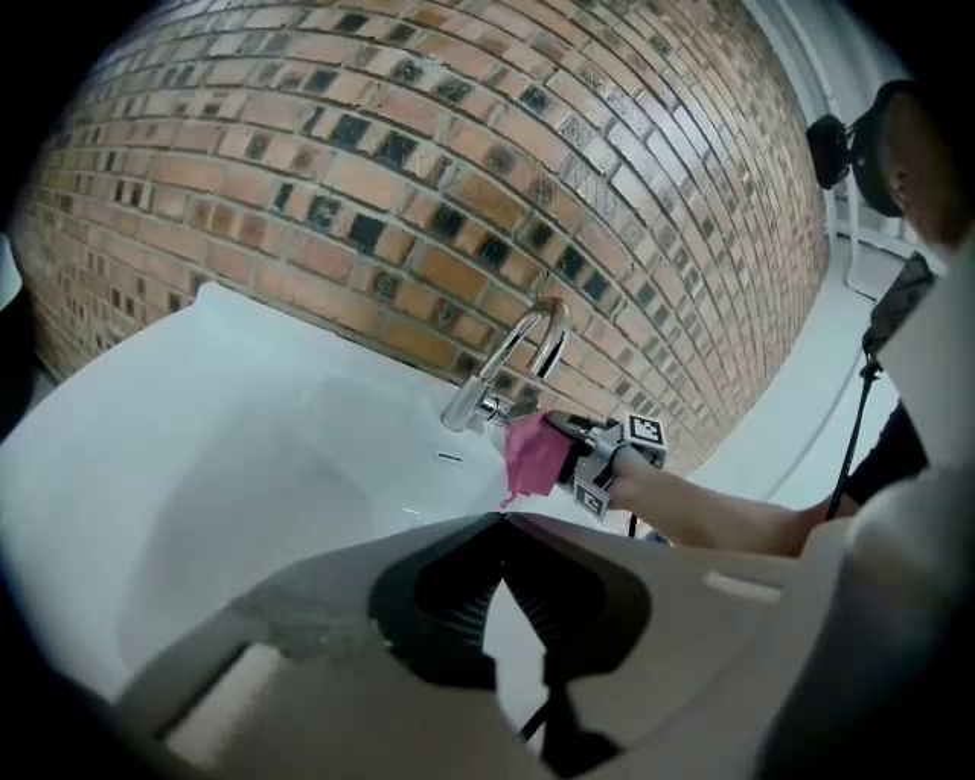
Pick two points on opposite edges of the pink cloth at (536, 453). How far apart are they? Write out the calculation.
Real size ≈ 13.2 cm
Opposite edges: (535, 494), (538, 415)
Apparent size = √((538 - 535)² + (494 - 415)²) = 79 px
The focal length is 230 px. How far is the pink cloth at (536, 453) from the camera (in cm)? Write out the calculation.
Distance = focal length × real size / apparent size = 230 × 13.2 / 79 = 38.4 cm
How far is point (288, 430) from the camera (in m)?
0.240
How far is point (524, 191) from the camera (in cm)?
27.0
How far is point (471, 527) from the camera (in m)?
0.085
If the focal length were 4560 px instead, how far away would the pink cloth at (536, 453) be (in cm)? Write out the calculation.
Distance = focal length × real size / apparent size = 4560 × 13.2 / 79 = 761.9 cm
